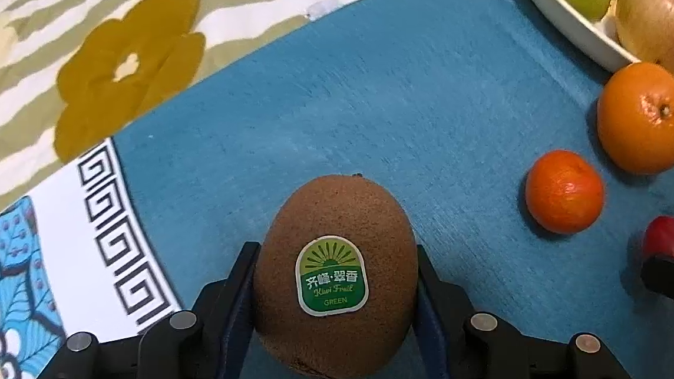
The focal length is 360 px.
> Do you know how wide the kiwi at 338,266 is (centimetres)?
Roughly 4.4 centimetres.
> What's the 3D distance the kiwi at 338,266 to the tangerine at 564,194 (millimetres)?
Approximately 98 millimetres.
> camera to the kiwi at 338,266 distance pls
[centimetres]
Roughly 8.7 centimetres from the viewpoint.
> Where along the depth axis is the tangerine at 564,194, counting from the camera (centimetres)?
Estimated at 12.3 centimetres.
